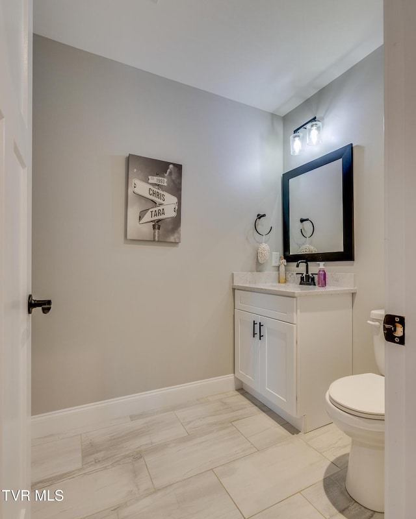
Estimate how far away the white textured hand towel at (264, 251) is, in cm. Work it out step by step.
Endpoints: (263, 241), (262, 264)
True size ≈ 20.5 cm
Size in the image = sqrt((263 - 262)^2 + (264 - 241)^2) = 23 px
Focal length ≈ 260 px
Depth = focal length * true size / size in the image = 260 * 20.5 / 23 = 231.7 cm
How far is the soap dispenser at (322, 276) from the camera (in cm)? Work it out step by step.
Endpoints: (321, 262), (321, 287)
True size ≈ 19.3 cm
Size in the image = 287 - 262 = 25 px
Depth = focal length * true size / size in the image = 260 * 19.3 / 25 = 200.7 cm
